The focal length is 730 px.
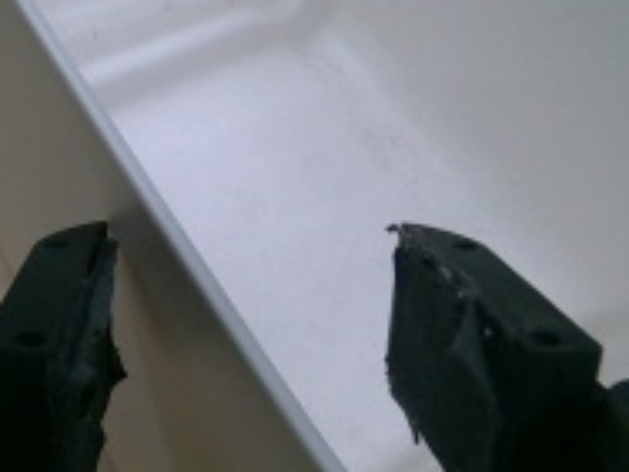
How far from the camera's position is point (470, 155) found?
0.29m

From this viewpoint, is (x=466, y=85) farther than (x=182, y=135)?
Yes

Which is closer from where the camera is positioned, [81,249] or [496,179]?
[81,249]

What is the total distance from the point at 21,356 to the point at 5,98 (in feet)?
0.34

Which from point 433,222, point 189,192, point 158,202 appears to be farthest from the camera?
point 433,222

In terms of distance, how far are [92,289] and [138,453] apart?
95 millimetres

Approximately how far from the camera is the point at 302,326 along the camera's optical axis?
0.24 metres

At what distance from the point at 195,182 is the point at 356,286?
0.07m

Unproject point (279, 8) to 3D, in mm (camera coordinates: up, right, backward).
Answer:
(98, -16, -316)

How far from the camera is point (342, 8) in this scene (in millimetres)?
315

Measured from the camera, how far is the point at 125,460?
18.4 cm

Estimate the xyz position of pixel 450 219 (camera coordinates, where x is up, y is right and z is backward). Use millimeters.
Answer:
(6, 49, -284)

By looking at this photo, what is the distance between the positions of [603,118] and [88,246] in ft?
0.73

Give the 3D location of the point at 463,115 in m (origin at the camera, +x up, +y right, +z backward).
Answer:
(0.047, 0.056, -0.297)

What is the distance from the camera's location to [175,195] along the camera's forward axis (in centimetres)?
25.7

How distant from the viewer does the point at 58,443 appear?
7.1 centimetres

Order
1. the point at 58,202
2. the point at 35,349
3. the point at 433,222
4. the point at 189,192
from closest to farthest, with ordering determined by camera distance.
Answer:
the point at 35,349, the point at 58,202, the point at 189,192, the point at 433,222

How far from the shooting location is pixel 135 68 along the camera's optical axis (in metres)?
0.28

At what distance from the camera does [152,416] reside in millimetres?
143

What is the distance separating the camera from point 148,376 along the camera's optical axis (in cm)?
12.8

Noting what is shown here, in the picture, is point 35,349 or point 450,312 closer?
point 35,349

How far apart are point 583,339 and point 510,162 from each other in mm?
219
